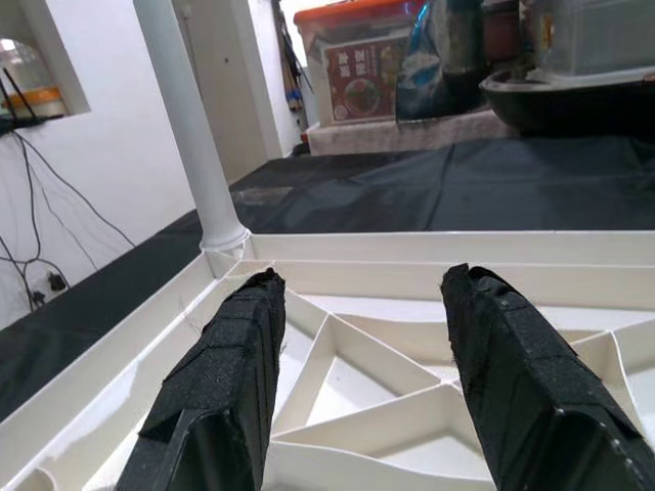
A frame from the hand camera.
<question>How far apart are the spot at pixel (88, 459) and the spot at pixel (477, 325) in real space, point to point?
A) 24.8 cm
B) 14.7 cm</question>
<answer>A</answer>
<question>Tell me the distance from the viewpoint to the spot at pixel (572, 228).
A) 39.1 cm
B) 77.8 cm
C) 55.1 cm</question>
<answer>A</answer>
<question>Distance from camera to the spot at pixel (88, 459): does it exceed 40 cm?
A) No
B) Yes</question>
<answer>A</answer>
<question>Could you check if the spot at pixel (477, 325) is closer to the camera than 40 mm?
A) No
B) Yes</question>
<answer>A</answer>
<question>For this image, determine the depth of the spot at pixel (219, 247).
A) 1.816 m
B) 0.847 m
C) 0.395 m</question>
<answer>C</answer>
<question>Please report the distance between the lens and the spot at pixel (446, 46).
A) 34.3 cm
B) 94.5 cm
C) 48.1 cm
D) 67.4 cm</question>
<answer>B</answer>
